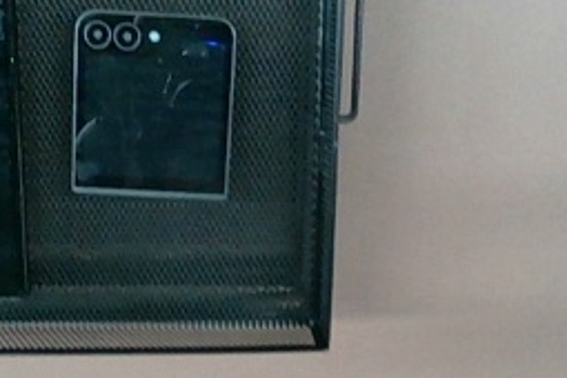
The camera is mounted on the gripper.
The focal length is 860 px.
check: width of the phone at pixel (156, 74) < 35 mm? Answer: Nope.
What depth does the camera see the phone at pixel (156, 74) at? Answer: About 384 mm.
